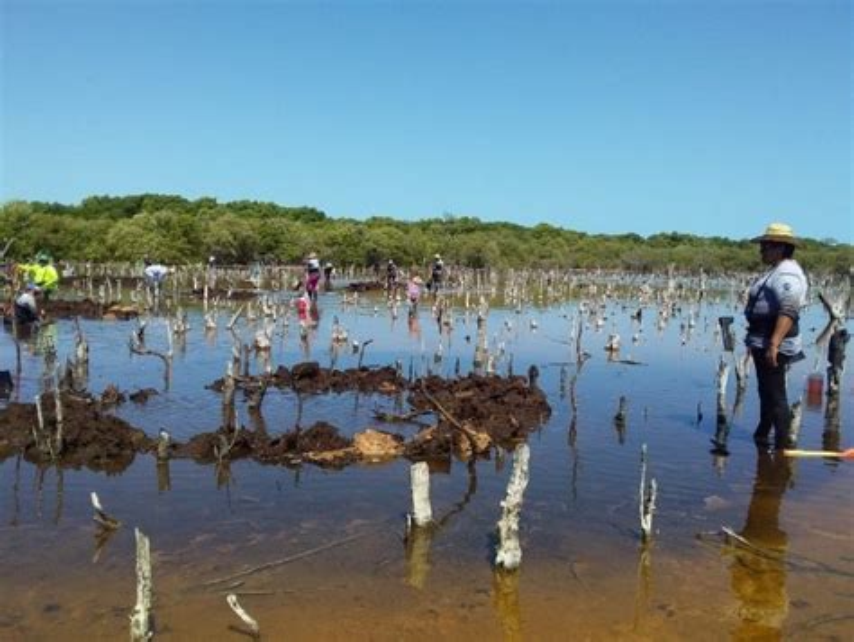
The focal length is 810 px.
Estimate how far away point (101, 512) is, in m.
6.27
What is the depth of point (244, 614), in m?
4.45
